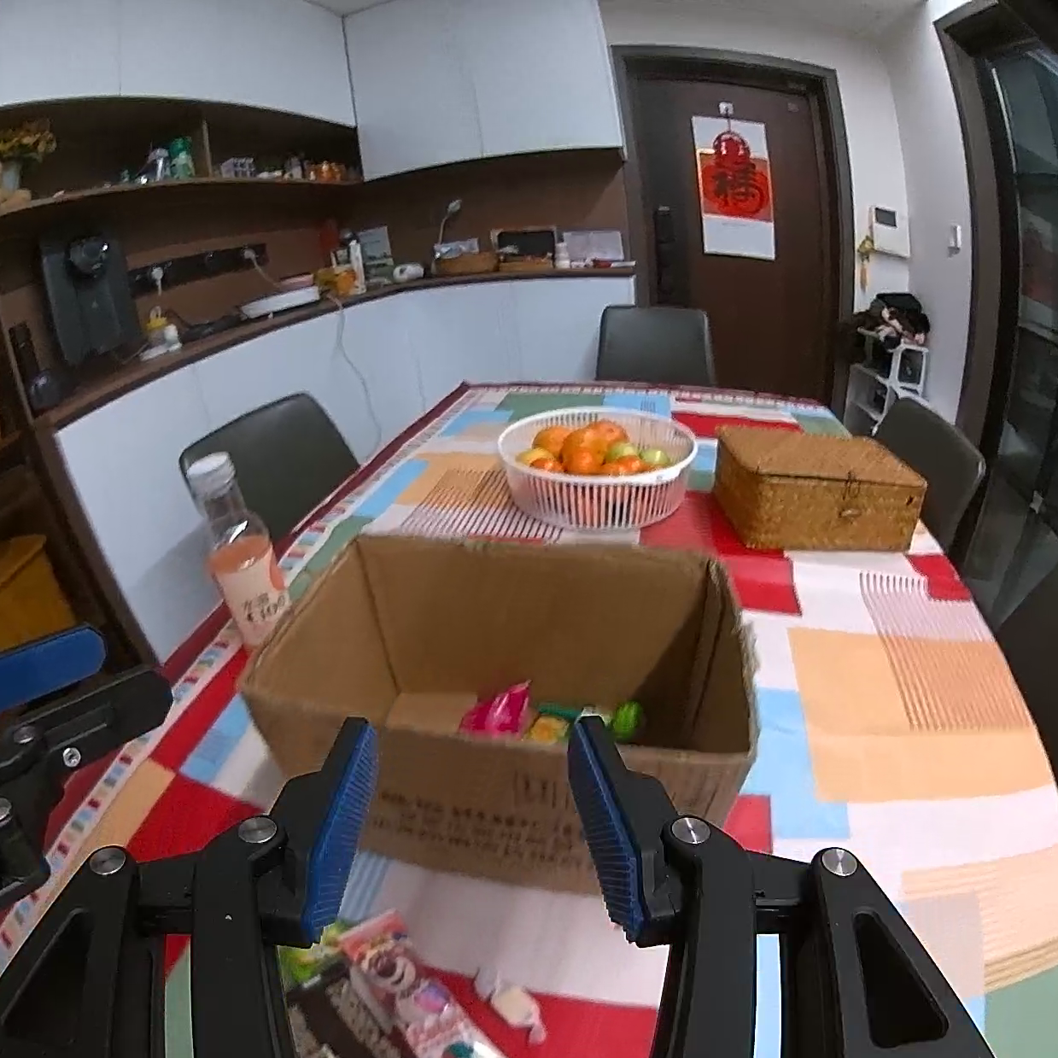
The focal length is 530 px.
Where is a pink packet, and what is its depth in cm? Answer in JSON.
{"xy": [499, 710], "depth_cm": 34.6}
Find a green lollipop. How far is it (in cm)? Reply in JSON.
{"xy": [628, 716], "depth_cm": 33.3}
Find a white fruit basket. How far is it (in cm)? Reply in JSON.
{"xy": [598, 479], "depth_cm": 54.1}
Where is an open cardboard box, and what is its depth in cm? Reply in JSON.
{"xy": [508, 650], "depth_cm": 35.9}
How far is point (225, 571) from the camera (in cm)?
42.6
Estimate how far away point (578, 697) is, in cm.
36.7
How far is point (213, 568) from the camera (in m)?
0.429
